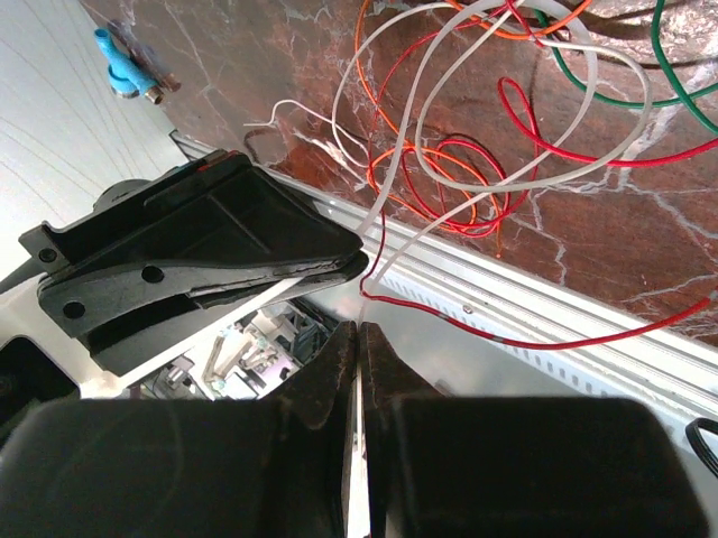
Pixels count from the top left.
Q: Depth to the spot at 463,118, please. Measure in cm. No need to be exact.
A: 23 cm
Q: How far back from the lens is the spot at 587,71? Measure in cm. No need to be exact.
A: 16 cm
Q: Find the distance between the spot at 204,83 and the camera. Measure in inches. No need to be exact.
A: 18 in
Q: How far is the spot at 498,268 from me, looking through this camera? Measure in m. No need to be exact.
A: 0.31 m
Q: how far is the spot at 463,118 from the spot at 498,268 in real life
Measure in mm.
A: 122 mm
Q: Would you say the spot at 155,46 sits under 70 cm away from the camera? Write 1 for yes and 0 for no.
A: 1
